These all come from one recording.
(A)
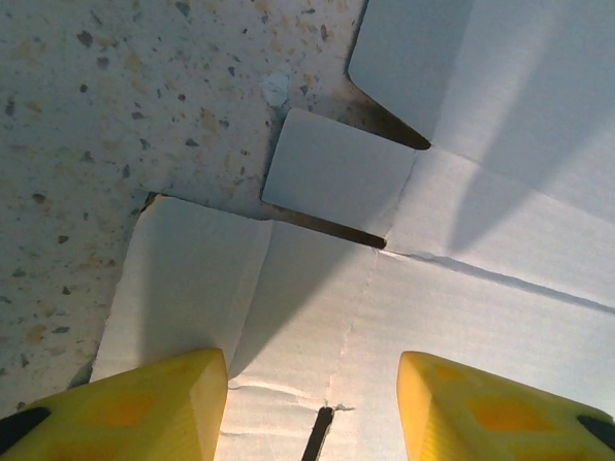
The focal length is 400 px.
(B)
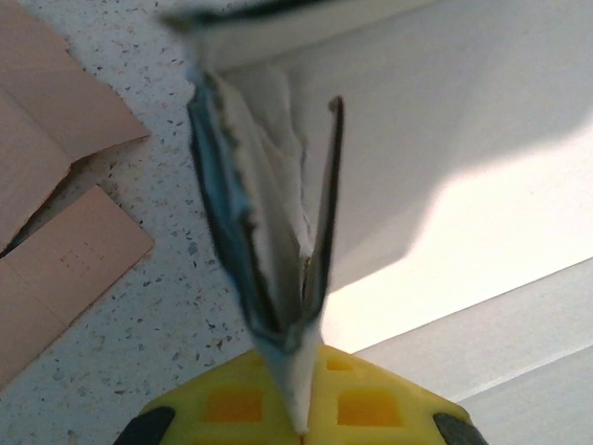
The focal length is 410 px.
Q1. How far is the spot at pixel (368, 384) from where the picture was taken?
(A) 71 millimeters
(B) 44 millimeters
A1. A

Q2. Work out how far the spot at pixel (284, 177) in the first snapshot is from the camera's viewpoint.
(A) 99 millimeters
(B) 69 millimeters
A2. A

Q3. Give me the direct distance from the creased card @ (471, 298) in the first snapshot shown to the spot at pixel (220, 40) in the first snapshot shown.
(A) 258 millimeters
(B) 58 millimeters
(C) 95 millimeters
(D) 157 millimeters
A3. C

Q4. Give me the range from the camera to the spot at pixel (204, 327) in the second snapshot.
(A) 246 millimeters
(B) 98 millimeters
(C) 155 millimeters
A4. C

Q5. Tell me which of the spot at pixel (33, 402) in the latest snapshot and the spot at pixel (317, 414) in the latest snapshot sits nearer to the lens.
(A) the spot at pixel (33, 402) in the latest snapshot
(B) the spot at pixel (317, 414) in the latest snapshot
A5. B

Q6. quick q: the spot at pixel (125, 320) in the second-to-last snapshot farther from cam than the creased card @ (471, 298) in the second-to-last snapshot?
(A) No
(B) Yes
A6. A

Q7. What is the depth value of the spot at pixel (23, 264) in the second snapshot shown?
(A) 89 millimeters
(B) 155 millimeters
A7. B

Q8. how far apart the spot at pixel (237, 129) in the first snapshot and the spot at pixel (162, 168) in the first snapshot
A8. 19 millimeters

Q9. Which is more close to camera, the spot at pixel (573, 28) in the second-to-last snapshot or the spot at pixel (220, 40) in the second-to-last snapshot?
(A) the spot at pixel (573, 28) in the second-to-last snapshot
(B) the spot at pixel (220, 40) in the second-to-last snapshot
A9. B

